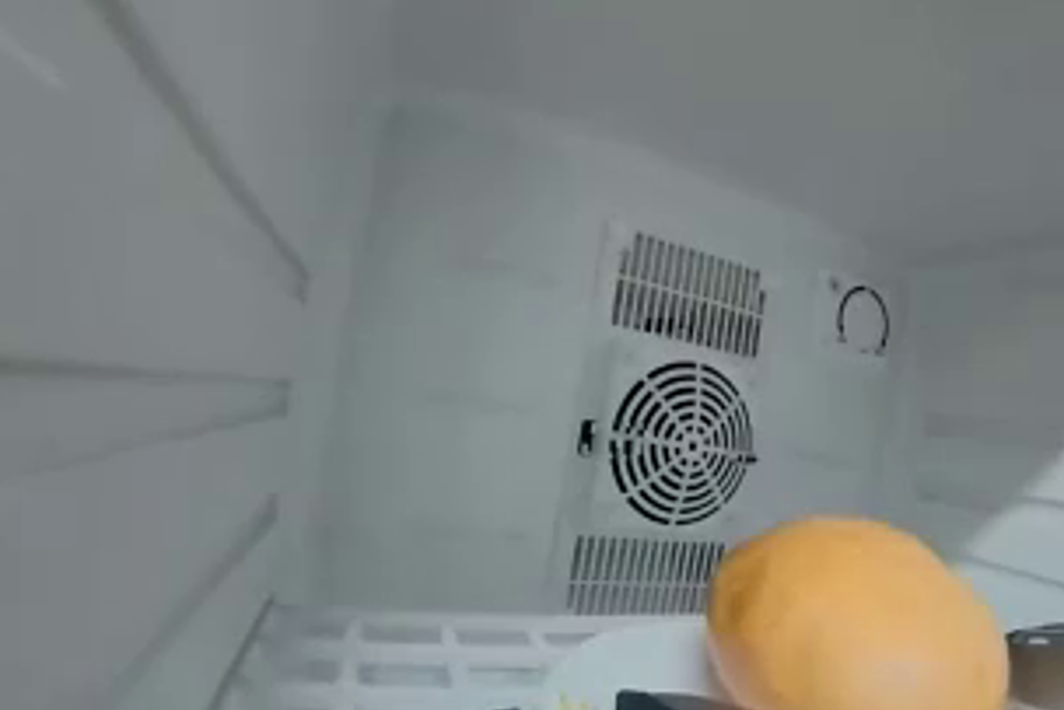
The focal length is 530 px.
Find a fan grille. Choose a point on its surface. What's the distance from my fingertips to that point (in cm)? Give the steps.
Where the fingertips would meet: pixel (617, 678), depth ≈ 11.0 cm
Fan grille: pixel (677, 445), depth ≈ 24.5 cm
Ahead = object depth - fingertip depth = 24.5 - 11.0 = 13.5 cm
Right of the fingertips ≈ 3.7 cm
Down from the fingertips ≈ -4.9 cm
Total distance = sqrt(ahead^2 + right^2 + down^2) = sqrt(13.5^2 + 3.7^2 + (-4.9)^2) = 14.8 cm
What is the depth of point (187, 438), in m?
0.088
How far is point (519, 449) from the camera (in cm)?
23.2
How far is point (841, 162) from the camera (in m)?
0.214
